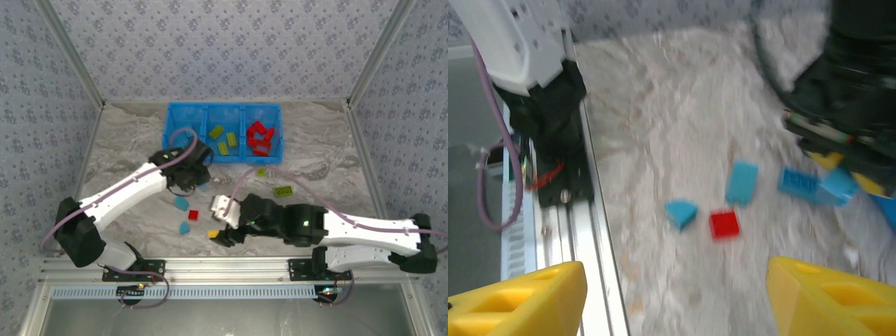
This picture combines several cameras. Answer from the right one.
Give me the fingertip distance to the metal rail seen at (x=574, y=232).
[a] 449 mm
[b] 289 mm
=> [b]
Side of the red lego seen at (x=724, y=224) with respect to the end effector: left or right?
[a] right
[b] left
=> [a]
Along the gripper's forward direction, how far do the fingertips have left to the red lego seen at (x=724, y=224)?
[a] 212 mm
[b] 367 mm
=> [a]
